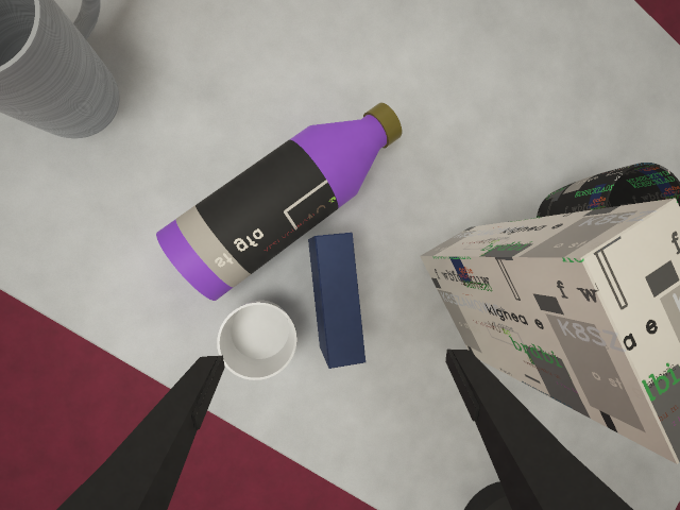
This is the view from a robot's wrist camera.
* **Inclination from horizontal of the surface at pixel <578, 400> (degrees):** 90
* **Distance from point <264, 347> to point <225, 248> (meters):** 0.10
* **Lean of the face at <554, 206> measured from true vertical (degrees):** 7
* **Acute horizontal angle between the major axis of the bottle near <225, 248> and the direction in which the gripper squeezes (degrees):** 36
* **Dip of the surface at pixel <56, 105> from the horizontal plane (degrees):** 87
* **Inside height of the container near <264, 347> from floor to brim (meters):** 0.03
